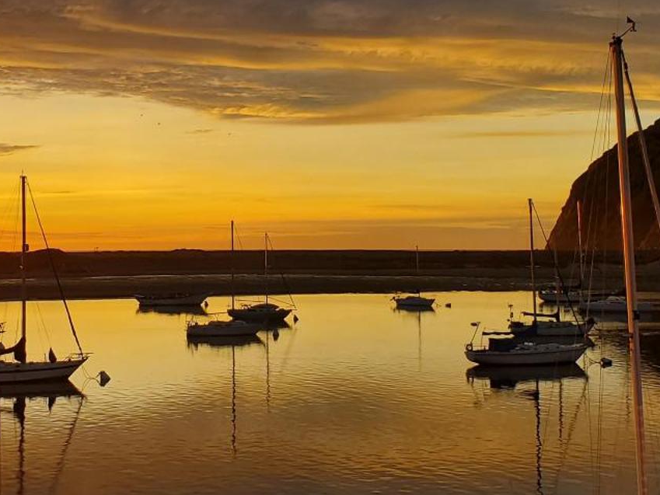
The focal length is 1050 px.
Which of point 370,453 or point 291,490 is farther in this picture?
point 370,453

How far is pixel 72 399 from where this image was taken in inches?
2597

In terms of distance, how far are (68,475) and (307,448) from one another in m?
11.7

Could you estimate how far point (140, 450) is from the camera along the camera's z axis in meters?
50.1

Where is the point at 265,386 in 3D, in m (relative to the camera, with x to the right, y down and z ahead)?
(-4.50, 9.33, 71.80)

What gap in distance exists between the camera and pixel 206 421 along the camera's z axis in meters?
58.2

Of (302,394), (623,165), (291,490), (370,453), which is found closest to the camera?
(623,165)

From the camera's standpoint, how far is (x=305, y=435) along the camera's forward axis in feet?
177

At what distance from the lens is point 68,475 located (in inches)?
1740

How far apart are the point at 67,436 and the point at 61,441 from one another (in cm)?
148

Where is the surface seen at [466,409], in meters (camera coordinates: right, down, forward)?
(7.68, 9.35, 63.83)

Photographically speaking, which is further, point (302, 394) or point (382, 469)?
point (302, 394)

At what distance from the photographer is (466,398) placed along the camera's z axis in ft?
225

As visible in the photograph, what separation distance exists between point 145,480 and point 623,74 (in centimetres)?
2557

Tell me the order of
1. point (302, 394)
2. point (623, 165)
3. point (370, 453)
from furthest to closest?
point (302, 394), point (370, 453), point (623, 165)

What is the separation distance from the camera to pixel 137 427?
184 feet

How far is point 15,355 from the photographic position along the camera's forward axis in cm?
7564

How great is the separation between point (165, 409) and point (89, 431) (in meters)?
7.85

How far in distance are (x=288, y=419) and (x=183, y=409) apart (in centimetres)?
698

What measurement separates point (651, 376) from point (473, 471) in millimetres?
39476

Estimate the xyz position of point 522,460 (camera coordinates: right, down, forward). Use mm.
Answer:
(8322, 9408, 49548)

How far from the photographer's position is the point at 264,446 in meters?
51.3

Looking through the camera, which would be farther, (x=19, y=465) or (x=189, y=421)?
(x=189, y=421)
